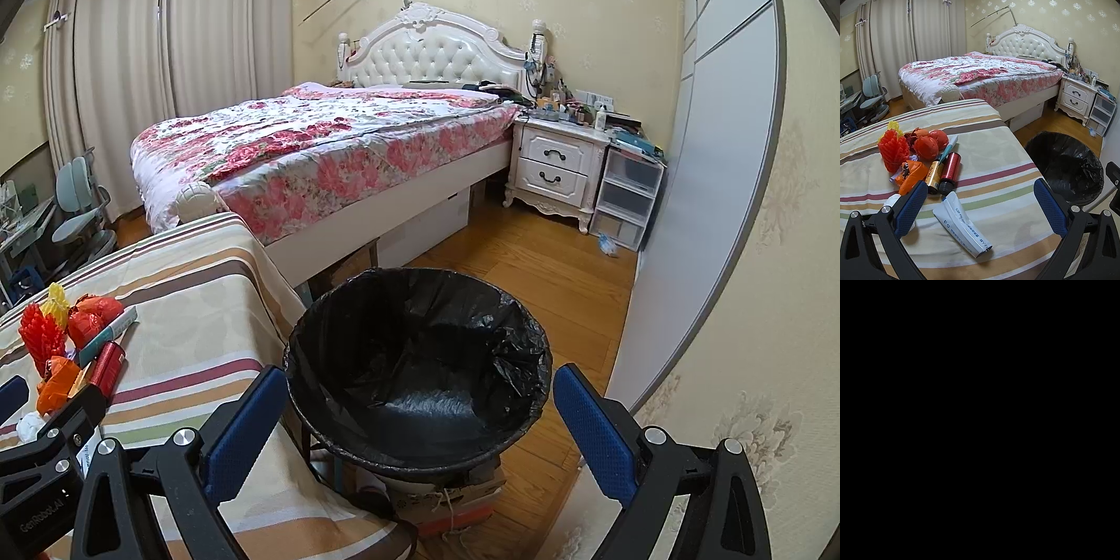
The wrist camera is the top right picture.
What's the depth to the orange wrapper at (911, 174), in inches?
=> about 6.7 inches
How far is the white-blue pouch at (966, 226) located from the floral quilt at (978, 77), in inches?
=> about 30.2 inches
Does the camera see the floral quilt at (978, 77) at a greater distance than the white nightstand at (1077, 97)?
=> no
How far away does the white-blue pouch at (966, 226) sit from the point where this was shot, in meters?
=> about 0.124 meters
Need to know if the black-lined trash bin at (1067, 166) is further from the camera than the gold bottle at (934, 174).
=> yes
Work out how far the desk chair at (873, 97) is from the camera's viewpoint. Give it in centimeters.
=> about 174.3 centimeters
